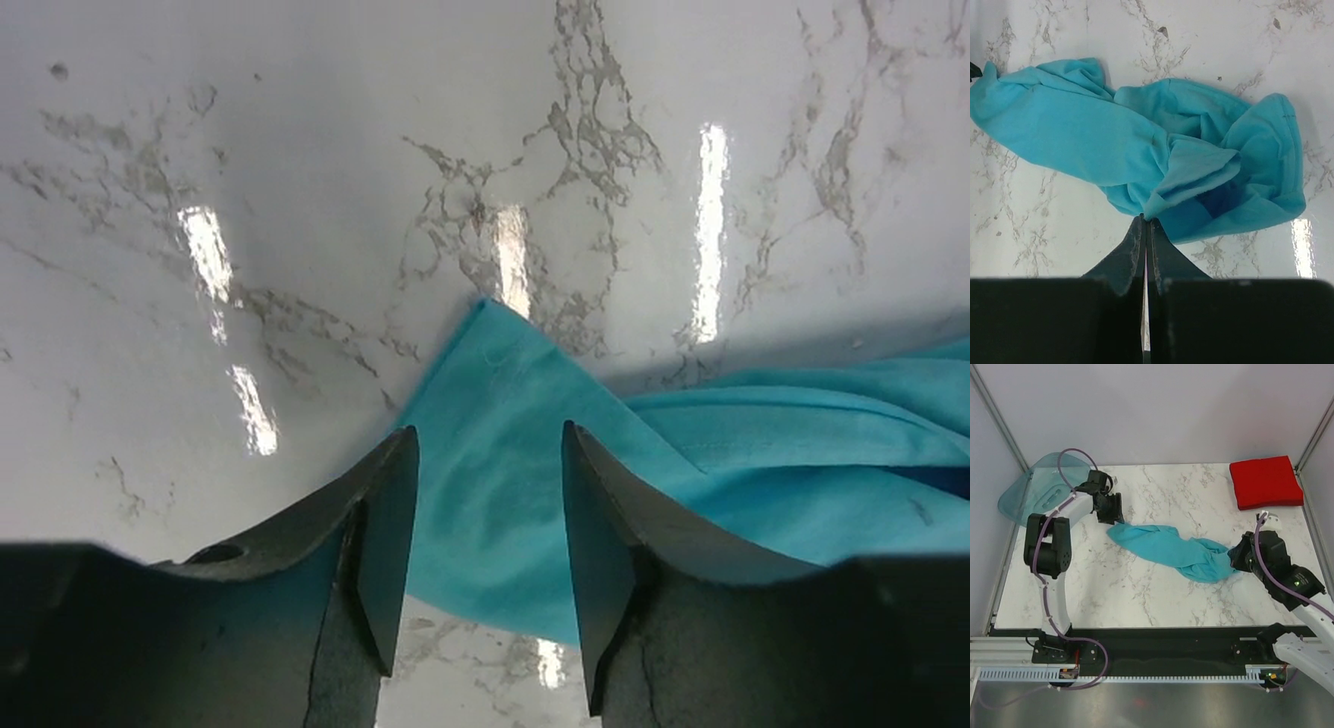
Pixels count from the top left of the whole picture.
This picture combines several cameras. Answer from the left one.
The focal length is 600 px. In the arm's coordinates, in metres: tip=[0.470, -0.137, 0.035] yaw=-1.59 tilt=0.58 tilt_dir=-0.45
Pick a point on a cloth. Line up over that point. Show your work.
Cloth: at (500, 500)
Spot straight below the gripper: (470, 411)
Gap right in the picture ≈ 0.008 m
Gap up in the picture ≈ -0.027 m
Picture right, in the arm's axes = (cos(yaw), sin(yaw)) = (cos(-1.59), sin(-1.59)) = (-0.019, -1.000)
Picture up, in the arm's axes = (-sin(yaw), cos(yaw)) = (1.000, -0.019)
Move = gap right * picture right + gap up * picture up = 0.008 * (-0.019, -1.000) + (-0.027) * (1.000, -0.019) = (-0.027, -0.007) m
Goal = tip + move = (0.470, -0.137) + (-0.027, -0.007) = (0.443, -0.144) m
Distance to move = sqrt((-0.027)^2 + (-0.007)^2) = 0.028 m
Lined up to begin with (within 0.02 m)? 0.028 >= 0.02, so no
